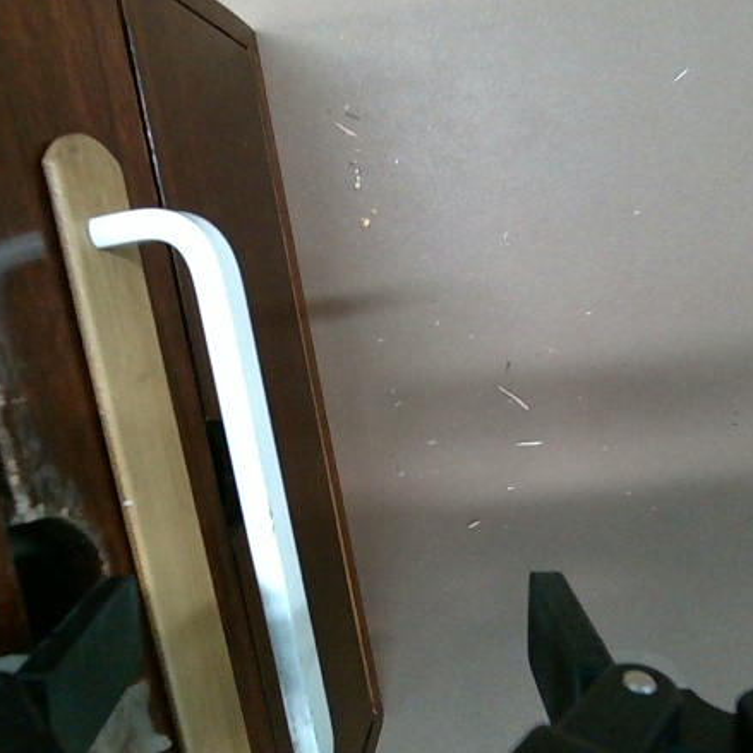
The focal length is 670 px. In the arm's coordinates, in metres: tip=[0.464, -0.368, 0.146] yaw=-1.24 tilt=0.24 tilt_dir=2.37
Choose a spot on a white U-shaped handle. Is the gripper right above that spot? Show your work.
White U-shaped handle: at (189, 234)
Where the gripper would land: (422, 419)
Error right in the image ≈ -0.031 m
Error up in the image ≈ 0.090 m
Image right, in the arm's axes = (cos(yaw), sin(yaw)) = (cos(-1.24), sin(-1.24)) = (0.325, -0.946)
Image up, in the arm's axes = (-sin(yaw), cos(yaw)) = (0.946, 0.325)
Move = error right × image right + error up × image up = -0.031 × (0.325, -0.946) + 0.090 × (0.946, 0.325) = (0.075, 0.059) m
Goal = tip + move = (0.464, -0.368) + (0.075, 0.059) = (0.539, -0.309) m
Distance to move = √(0.075² + 0.059²) = 0.095 m
Lined up (within 0.02 m)? 0.095 ≥ 0.02, so no
